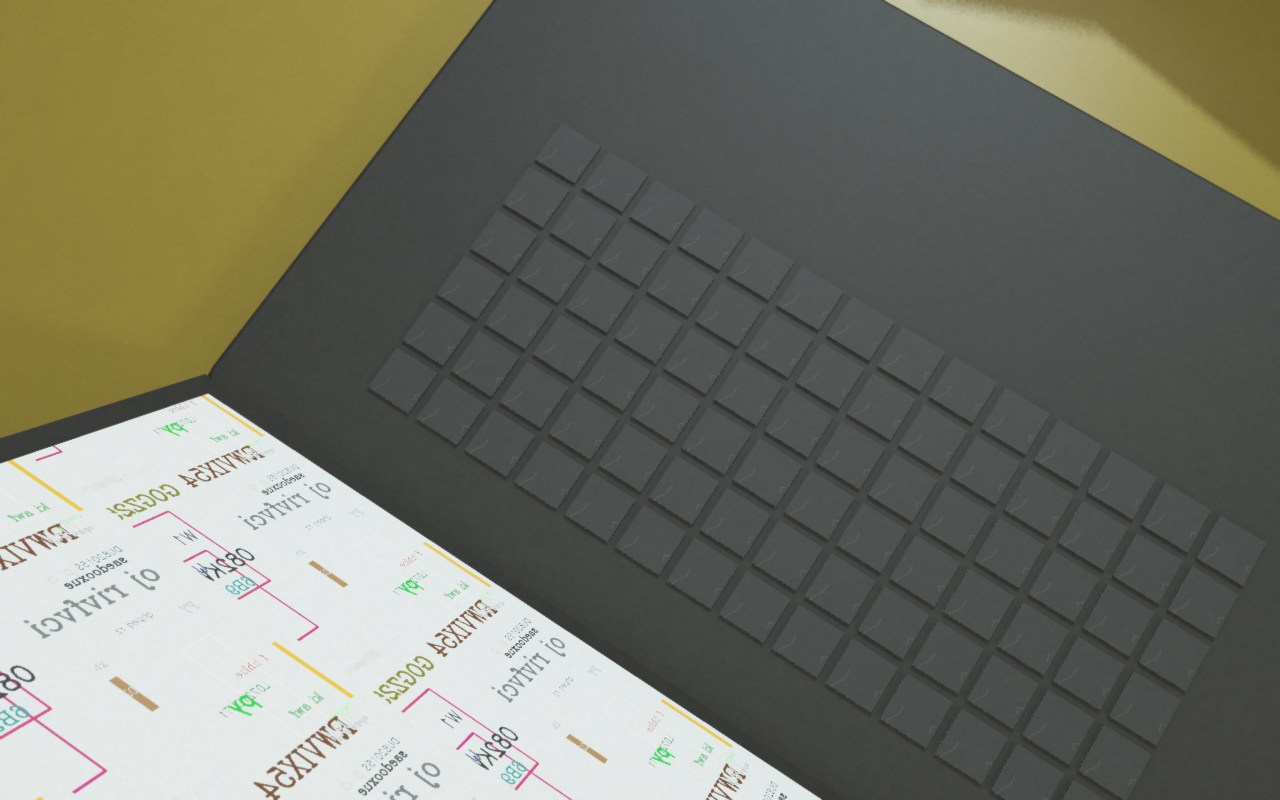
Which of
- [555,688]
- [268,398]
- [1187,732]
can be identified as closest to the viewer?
[555,688]

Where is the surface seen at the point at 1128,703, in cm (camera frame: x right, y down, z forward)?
(14.7, 9.1, 43.9)

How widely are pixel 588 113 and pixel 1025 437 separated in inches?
7.09

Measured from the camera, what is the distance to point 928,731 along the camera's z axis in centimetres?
43.7

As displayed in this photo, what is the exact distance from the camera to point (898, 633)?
44.6 centimetres

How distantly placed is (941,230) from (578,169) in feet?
0.40

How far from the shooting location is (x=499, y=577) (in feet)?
1.47

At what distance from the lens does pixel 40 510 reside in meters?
0.36

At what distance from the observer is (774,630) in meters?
0.45

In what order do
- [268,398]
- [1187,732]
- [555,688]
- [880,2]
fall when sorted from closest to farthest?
[555,688], [1187,732], [268,398], [880,2]

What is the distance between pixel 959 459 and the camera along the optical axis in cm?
46.1

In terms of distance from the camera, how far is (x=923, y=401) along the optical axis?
18.38 inches

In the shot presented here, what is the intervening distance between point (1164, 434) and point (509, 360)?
20.9cm

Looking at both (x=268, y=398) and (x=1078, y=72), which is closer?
(x=268, y=398)

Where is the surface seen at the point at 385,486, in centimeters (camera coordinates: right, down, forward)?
(-8.0, 2.7, 46.1)

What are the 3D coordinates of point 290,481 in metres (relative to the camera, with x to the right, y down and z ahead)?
(-0.105, 0.024, 0.438)

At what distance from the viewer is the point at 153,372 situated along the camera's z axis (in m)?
0.48

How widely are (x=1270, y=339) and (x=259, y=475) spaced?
1.052 feet

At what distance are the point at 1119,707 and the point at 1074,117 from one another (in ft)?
0.64

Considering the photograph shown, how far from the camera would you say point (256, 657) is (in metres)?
0.36

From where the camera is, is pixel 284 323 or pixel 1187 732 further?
pixel 284 323

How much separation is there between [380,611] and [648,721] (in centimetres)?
8.3

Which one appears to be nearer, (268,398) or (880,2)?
(268,398)
